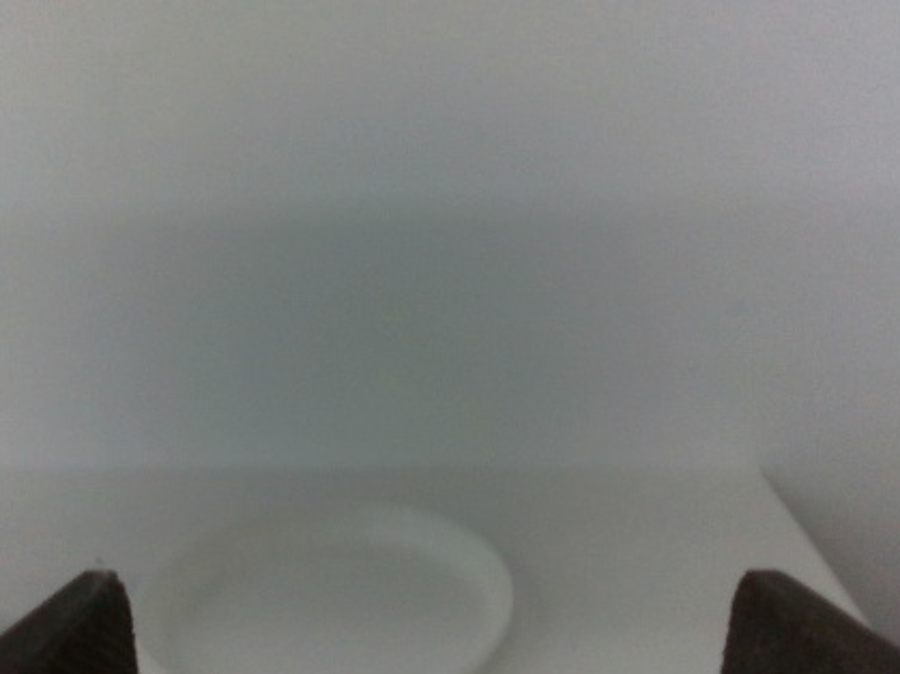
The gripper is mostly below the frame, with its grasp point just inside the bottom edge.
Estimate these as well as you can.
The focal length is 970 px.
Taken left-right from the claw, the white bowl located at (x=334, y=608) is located 1 inch left.
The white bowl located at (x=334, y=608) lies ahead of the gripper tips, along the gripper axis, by 13 inches.
